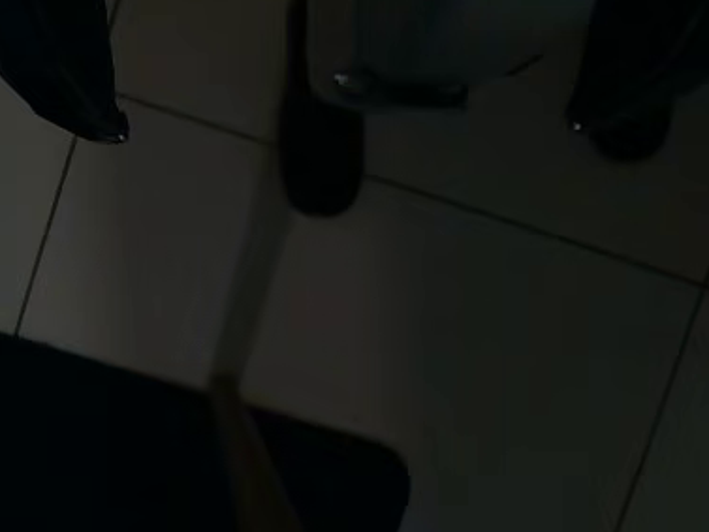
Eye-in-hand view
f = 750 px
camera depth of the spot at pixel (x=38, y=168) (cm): 62.5
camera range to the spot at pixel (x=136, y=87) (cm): 62.2
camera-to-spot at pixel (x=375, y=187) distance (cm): 65.3
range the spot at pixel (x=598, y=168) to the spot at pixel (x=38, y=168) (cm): 49.5
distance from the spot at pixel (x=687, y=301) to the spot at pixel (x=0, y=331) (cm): 62.1
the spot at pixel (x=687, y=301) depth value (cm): 70.9
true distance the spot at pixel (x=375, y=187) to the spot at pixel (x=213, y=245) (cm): 15.1
